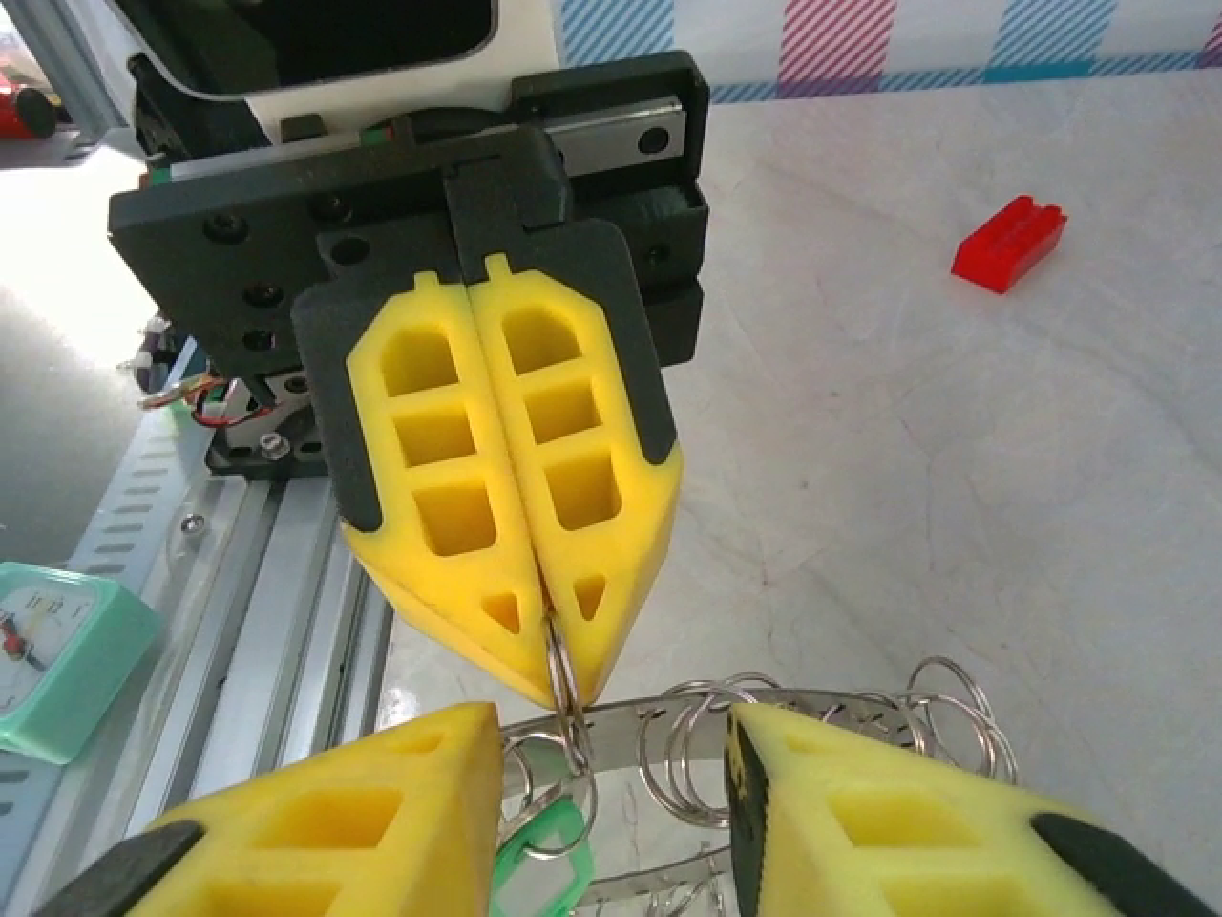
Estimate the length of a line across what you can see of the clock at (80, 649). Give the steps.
Actual span ≈ 6.3 cm
Opposite edges: (80, 575), (80, 749)
Span in the image = 749 - 575 = 174 px
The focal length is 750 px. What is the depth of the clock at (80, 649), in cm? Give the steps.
Depth = focal length * actual span / span in the image = 750 * 6.3 / 174 = 27.2 cm
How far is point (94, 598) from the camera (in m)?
0.28
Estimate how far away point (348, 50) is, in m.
0.11
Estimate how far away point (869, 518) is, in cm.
31.8
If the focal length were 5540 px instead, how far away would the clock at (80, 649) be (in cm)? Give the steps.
Depth = focal length * actual span / span in the image = 5540 * 6.3 / 174 = 200.6 cm
